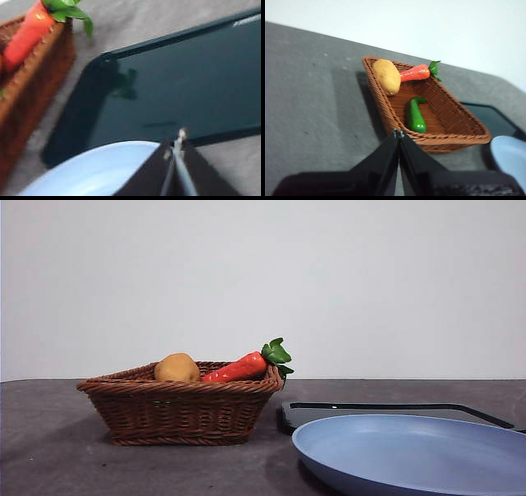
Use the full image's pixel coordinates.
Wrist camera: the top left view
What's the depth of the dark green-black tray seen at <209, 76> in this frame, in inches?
Looks like 14.1 inches.

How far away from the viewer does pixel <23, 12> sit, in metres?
It's 0.795 metres away.

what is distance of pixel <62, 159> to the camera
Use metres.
It's 0.382 metres away.

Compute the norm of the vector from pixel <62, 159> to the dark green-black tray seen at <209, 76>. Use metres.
They're about 0.150 metres apart.

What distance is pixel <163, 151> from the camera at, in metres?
Looks like 0.118 metres.

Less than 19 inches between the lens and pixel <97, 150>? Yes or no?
Yes.

